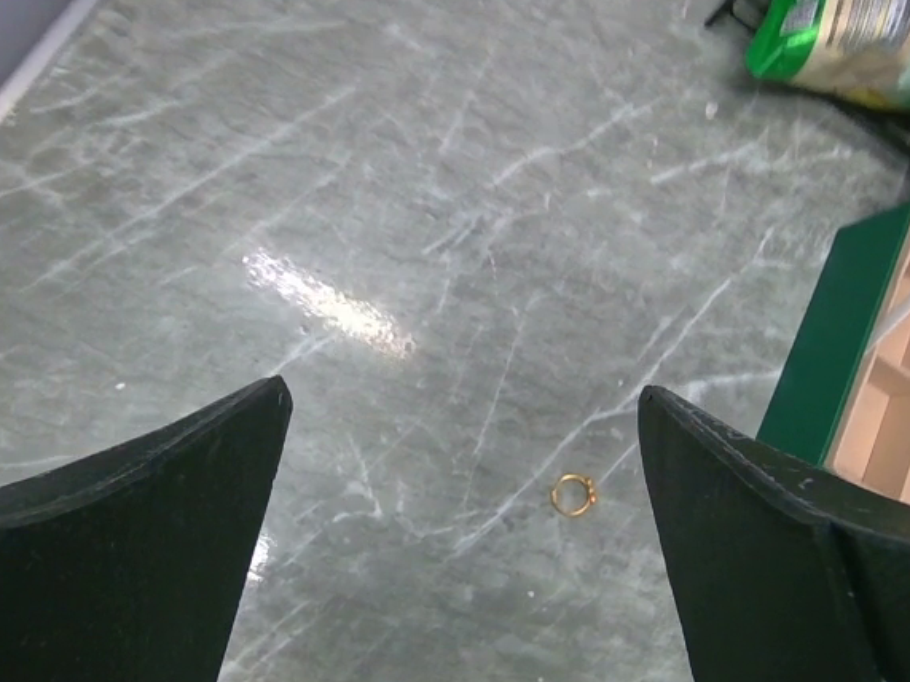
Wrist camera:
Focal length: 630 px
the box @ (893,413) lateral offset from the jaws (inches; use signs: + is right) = 10.2
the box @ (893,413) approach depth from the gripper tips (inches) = 4.9
